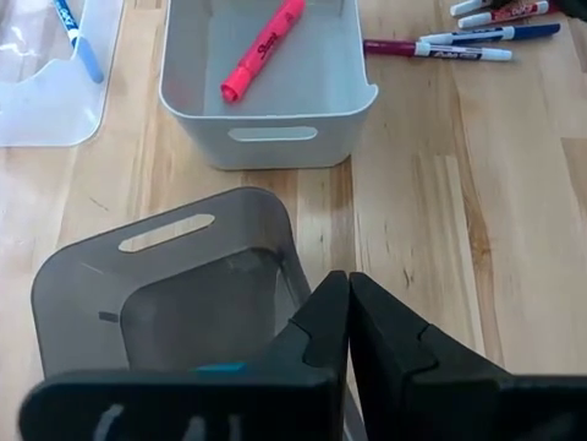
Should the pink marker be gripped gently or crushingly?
Gently
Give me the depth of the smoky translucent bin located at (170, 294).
28.8 cm
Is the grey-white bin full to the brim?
No, it's mostly empty
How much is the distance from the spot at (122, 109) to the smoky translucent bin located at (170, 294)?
17.0 cm
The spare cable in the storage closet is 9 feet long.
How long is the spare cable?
9 feet
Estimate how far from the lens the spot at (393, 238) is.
30.0 cm
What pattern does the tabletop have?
Wood grain
